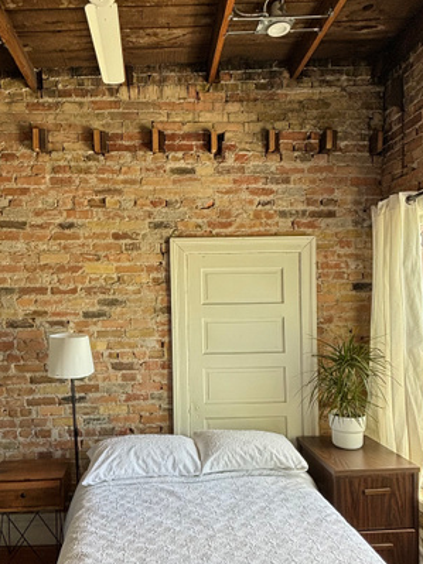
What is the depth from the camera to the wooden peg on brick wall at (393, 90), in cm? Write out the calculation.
Opposite edges: (400, 73), (399, 111)
Actual size across the view: about 24.9 cm
Size in the image = sqrt((400 - 399)^2 + (111 - 73)^2) = 38 px
Focal length: about 450 px
Depth = focal length * actual size / size in the image = 450 * 24.9 / 38 = 294.9 cm
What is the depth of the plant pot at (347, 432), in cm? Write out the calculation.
Opposite edges: (329, 427), (365, 427)
Actual size across the view: about 23.0 cm
Size in the image = 365 - 329 = 36 px
Depth = focal length * actual size / size in the image = 450 * 23.0 / 36 = 287.5 cm
